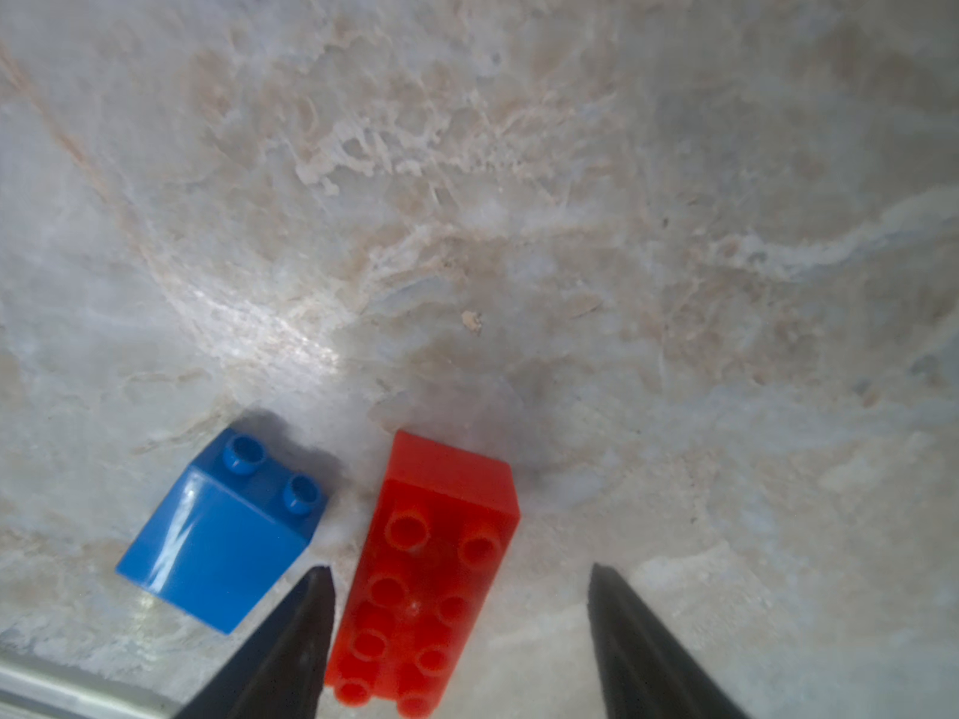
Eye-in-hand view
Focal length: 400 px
(1) Can I get the width of the blue lego?
Solution: ~3.1 cm
(2) How much distance separates the camera from the blue lego?
Solution: ~9.3 cm
